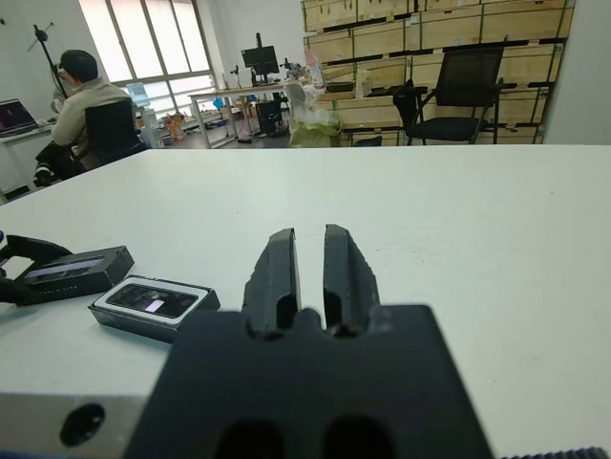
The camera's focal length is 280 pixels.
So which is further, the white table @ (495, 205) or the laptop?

laptop

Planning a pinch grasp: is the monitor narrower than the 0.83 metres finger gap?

yes

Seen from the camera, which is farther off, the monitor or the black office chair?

monitor

